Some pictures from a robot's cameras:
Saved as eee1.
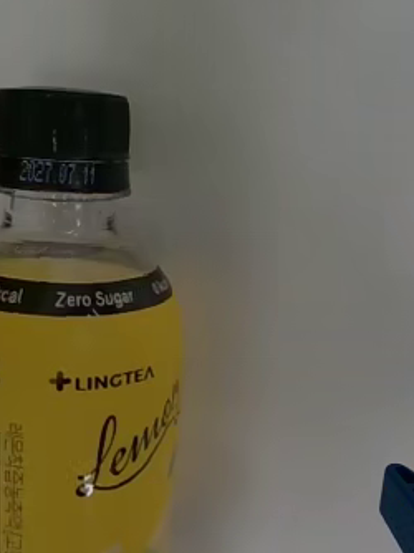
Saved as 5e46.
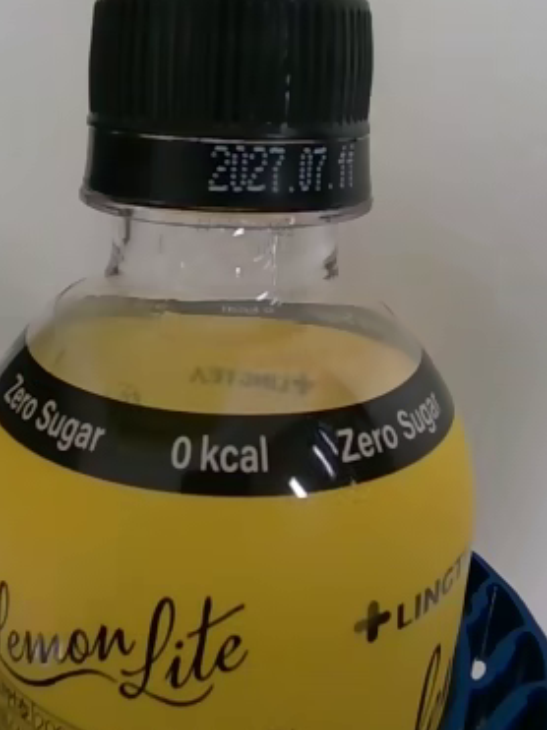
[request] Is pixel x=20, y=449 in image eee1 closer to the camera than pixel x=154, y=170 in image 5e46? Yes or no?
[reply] No.
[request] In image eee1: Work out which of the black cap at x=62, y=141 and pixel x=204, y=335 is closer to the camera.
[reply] black cap at x=62, y=141
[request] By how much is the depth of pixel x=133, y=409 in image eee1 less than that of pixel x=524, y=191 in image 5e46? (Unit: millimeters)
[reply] 21
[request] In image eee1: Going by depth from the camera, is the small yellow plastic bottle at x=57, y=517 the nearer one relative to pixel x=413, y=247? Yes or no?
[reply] Yes.
